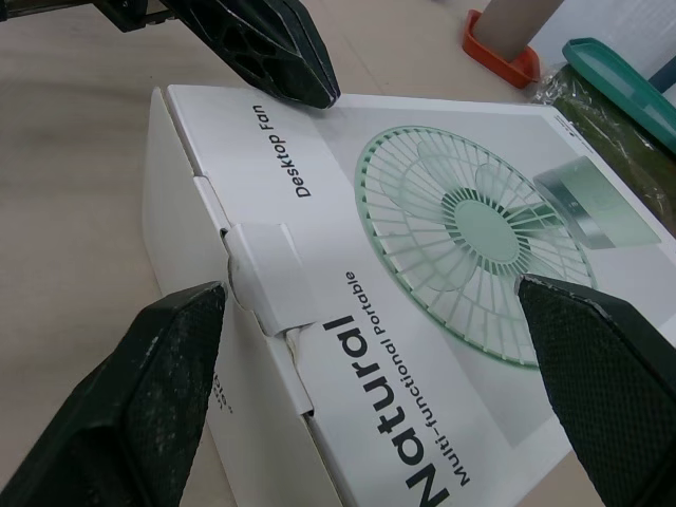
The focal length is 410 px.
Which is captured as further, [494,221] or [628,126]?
[628,126]

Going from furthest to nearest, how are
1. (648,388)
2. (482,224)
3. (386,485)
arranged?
(482,224) > (386,485) > (648,388)

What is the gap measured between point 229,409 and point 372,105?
0.13m

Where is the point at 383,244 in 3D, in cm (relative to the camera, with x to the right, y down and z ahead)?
(1.4, -0.3, 12.8)

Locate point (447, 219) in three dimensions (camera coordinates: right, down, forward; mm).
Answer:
(39, -13, 149)

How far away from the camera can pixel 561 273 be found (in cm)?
15.9

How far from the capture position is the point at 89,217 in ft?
0.59

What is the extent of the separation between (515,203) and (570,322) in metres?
0.11

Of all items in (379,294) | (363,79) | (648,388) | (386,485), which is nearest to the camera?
(648,388)

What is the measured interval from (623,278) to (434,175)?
0.10 meters

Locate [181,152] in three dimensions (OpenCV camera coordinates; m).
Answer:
(-0.046, -0.030, 0.121)

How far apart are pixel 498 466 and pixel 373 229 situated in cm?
7.2

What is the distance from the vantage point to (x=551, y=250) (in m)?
0.17

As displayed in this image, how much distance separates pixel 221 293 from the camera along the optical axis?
4.07 inches

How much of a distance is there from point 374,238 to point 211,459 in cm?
9.9

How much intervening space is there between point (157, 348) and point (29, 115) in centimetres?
19.3

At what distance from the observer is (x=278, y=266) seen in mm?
107

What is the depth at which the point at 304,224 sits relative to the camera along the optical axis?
12.0 cm

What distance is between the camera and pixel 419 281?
125 millimetres

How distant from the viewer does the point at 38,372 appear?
0.458 feet

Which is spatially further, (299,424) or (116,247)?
(116,247)

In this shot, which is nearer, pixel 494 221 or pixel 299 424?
pixel 299 424

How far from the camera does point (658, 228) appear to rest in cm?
22.3
